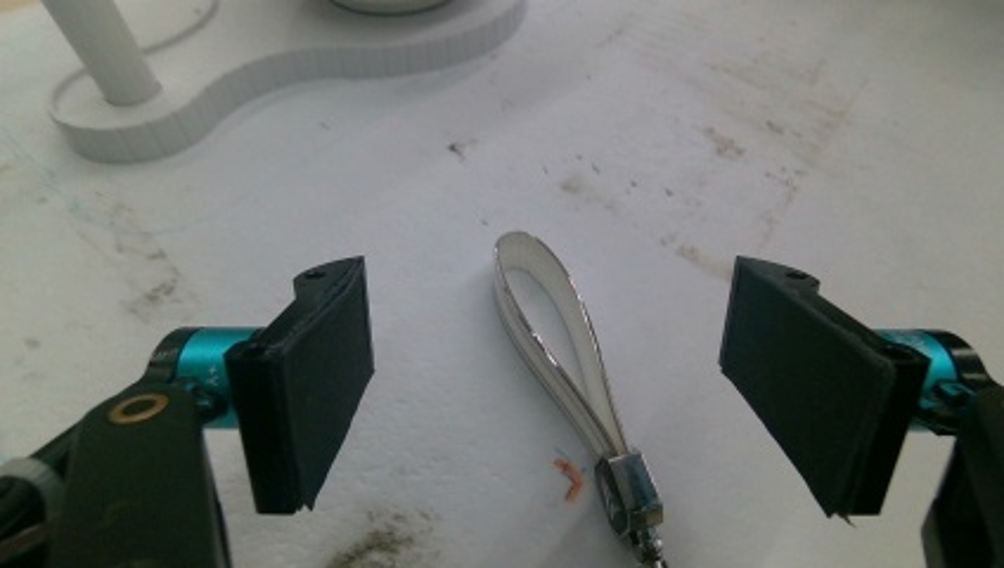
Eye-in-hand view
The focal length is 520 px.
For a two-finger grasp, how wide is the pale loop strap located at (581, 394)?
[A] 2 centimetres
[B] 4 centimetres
[A]
